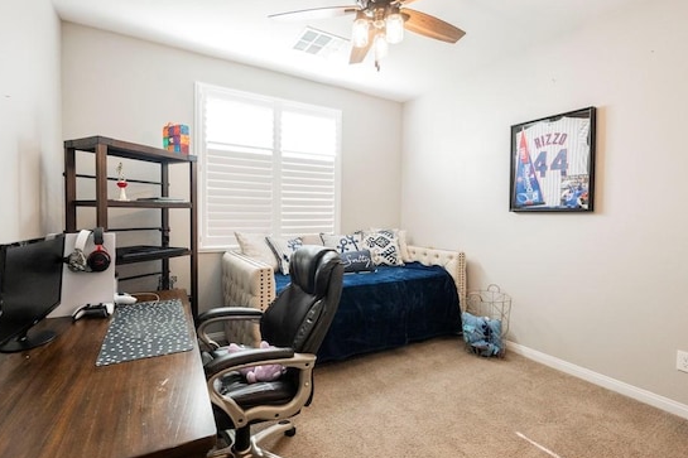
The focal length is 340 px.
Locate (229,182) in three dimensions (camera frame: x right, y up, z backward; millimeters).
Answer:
(-1078, 441, -3100)

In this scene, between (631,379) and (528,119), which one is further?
(528,119)

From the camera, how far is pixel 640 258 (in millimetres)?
2241

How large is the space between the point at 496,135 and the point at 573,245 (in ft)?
3.81

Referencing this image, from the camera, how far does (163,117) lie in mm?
2778

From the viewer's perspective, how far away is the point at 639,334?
226cm

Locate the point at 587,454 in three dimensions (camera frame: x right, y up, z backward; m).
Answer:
(1.22, -1.13, -1.75)

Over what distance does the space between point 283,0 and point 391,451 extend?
2.72 m

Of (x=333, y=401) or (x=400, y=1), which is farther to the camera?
(x=333, y=401)

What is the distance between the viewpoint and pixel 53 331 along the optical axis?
131 cm

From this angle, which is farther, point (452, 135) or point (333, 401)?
point (452, 135)

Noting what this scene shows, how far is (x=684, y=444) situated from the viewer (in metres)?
1.84

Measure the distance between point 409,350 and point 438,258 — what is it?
98 cm

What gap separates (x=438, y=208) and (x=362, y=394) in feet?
7.09

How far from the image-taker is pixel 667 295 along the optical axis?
2.14 meters

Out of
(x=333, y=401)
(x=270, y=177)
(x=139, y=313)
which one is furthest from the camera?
(x=270, y=177)

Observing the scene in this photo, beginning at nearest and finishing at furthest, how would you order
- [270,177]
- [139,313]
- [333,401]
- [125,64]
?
[139,313] → [333,401] → [125,64] → [270,177]

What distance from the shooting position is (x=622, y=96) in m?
2.29

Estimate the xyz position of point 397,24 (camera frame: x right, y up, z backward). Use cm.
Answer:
(29, 112, -180)

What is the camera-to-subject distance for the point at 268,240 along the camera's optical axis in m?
3.14

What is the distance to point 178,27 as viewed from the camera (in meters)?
2.45

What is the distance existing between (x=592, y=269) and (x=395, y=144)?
96.5 inches

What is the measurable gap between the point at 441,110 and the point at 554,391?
2762mm
